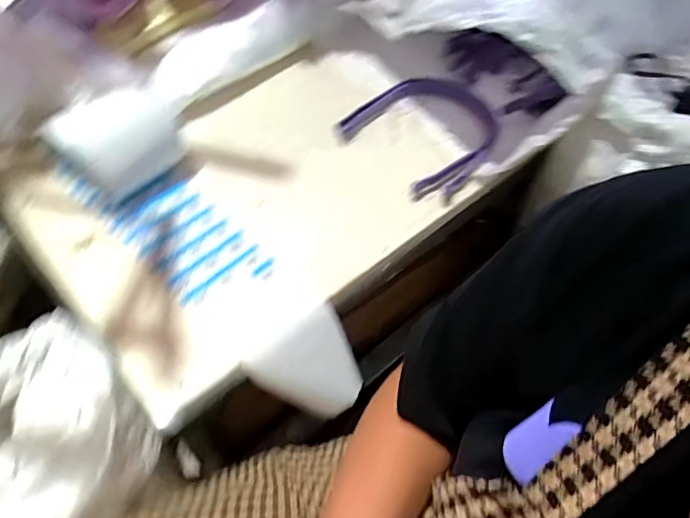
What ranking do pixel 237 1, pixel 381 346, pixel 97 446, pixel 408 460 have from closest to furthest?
1. pixel 408 460
2. pixel 97 446
3. pixel 237 1
4. pixel 381 346

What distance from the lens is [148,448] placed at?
0.54 meters

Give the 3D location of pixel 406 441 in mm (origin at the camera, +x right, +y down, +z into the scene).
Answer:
(46, 136, 390)

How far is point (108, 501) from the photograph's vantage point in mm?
504

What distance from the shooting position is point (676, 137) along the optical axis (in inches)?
23.74

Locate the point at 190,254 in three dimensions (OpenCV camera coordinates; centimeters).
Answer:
(-17.5, -0.5, 59.3)

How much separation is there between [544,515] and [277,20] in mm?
789

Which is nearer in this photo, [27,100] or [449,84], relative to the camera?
[27,100]

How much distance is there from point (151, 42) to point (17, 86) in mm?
195

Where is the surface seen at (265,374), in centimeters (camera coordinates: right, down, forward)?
(-8.0, 11.7, 53.1)

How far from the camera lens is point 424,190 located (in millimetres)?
685

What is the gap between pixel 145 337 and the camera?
53.2 centimetres

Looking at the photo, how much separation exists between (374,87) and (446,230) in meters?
0.30

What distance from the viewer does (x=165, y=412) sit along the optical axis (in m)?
0.51

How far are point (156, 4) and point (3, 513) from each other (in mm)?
635

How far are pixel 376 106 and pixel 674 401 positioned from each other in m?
0.63

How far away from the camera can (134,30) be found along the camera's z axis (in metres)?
0.73

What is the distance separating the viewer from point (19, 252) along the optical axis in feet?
1.89

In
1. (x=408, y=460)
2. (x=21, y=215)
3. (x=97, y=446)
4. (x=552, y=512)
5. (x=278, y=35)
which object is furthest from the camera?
(x=278, y=35)

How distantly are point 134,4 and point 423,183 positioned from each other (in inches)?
17.39

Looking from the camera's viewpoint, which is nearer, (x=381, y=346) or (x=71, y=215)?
(x=71, y=215)

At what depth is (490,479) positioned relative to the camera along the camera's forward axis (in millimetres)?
259
